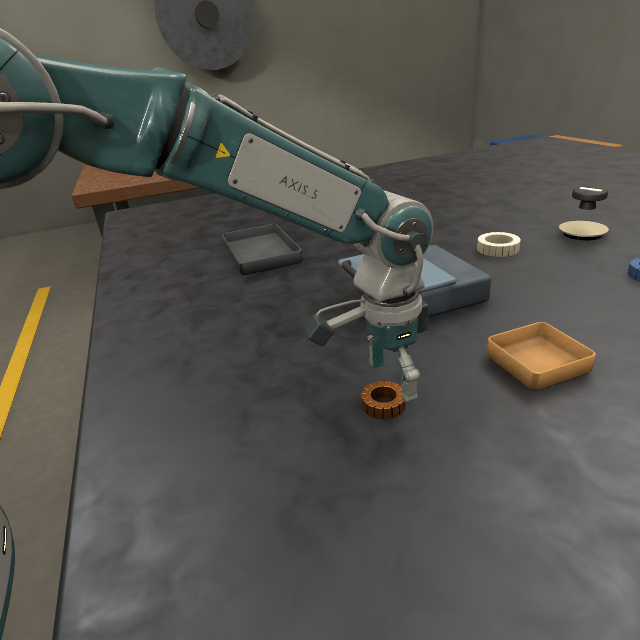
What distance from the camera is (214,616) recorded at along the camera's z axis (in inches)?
15.68

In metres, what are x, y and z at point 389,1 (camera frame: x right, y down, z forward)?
(0.680, -3.114, 4.680)

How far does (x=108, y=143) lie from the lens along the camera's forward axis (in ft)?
1.101

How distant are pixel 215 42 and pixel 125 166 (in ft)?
14.978

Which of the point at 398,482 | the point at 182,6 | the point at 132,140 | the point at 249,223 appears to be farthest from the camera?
the point at 182,6

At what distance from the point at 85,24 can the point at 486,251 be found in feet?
14.404

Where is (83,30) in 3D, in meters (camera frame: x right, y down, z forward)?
(-1.960, -2.400, 3.968)

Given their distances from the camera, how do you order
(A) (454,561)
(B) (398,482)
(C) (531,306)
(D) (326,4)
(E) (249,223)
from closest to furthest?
(A) (454,561), (B) (398,482), (C) (531,306), (E) (249,223), (D) (326,4)

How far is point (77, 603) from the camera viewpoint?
418 mm

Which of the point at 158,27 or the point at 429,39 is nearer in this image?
the point at 158,27

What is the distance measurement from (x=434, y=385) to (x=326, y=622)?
0.331m

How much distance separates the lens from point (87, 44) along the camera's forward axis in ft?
13.179

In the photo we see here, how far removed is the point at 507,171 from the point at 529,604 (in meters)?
1.467

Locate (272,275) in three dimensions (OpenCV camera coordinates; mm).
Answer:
(-100, -93, 1004)

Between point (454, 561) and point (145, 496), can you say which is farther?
point (145, 496)

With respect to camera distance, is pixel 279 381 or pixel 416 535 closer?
pixel 416 535

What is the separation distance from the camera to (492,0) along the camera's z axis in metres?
4.862

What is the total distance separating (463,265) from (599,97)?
13.737 feet

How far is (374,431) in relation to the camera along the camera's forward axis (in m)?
0.572

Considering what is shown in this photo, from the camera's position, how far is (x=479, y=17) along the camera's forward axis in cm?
505.2

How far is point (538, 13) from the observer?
4.380 meters

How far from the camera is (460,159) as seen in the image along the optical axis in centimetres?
179.6

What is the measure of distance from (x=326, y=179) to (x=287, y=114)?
15.787 feet
